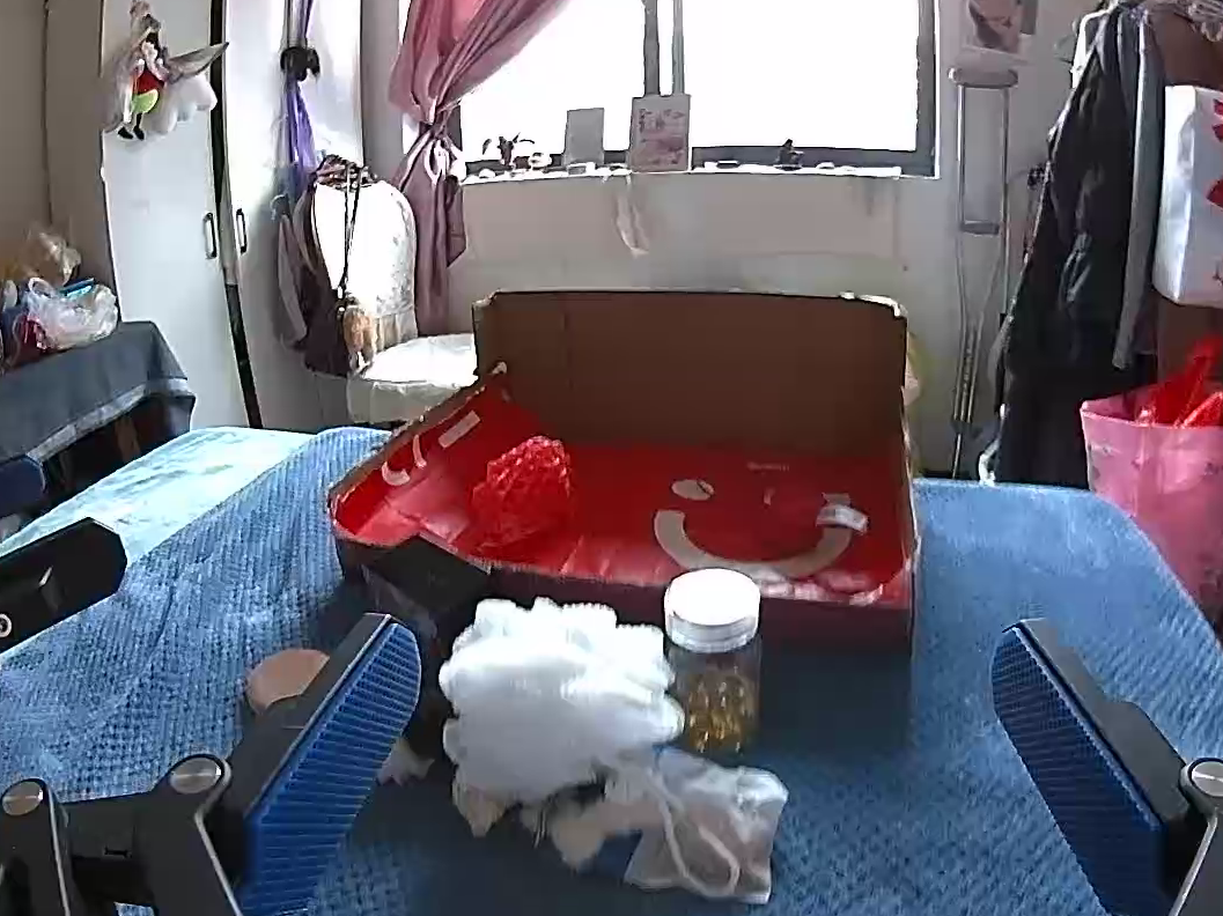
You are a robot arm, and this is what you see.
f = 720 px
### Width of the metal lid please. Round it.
Approx. 4 cm.

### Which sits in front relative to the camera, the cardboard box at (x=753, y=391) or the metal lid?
The metal lid.

